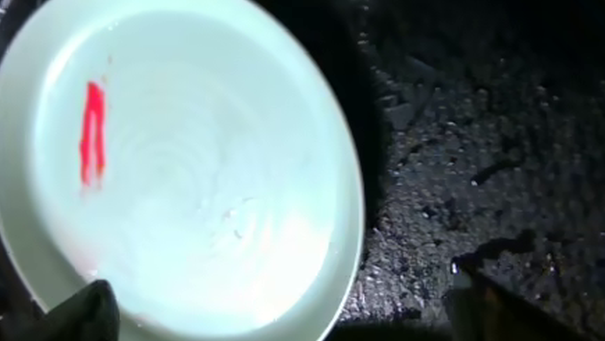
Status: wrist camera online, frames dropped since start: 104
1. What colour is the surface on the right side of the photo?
It is black.
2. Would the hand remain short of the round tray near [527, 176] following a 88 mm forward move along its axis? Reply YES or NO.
NO.
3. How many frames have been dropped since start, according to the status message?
104 frames have been dropped since start.
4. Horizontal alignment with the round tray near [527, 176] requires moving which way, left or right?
right
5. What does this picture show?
A pale round plate with a red smear on it rests on a dark, wet-looking surface, with dark gripper tips at the bottom edge.
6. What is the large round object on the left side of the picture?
A plate
